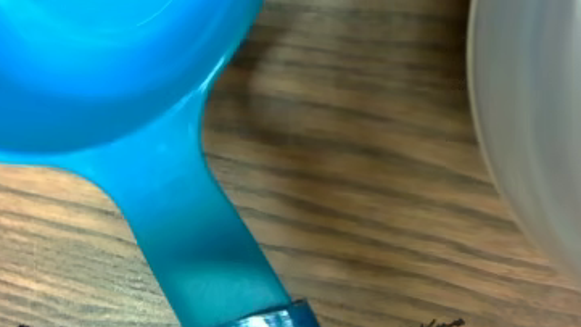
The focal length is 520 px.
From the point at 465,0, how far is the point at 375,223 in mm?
57

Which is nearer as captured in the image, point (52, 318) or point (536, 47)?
point (536, 47)

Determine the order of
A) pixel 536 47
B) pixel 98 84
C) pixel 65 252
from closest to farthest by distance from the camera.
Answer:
pixel 536 47
pixel 98 84
pixel 65 252

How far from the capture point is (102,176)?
0.081m

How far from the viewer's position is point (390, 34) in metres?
0.124

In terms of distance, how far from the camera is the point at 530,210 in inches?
2.51

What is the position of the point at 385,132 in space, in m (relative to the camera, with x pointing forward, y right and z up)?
(0.130, 0.023, 0.007)

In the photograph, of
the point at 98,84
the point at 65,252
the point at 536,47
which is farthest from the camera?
the point at 65,252

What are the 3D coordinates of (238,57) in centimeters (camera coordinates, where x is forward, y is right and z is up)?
(12.5, -1.3, 2.5)

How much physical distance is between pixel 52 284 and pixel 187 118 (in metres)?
0.088

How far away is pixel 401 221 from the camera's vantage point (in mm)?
136

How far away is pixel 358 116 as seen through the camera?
0.129m

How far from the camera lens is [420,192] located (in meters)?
0.134

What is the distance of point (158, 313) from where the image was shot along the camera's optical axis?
0.467 ft

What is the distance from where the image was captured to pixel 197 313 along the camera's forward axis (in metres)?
0.089

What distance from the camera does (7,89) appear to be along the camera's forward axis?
0.105 meters

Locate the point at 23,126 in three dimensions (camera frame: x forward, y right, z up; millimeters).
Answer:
(90, -48, 7)

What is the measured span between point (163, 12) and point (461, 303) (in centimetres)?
10.6

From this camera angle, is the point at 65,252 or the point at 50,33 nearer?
the point at 50,33

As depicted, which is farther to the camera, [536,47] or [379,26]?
[379,26]

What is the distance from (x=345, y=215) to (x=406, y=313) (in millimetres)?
33

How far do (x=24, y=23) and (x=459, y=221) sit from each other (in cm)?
11.6
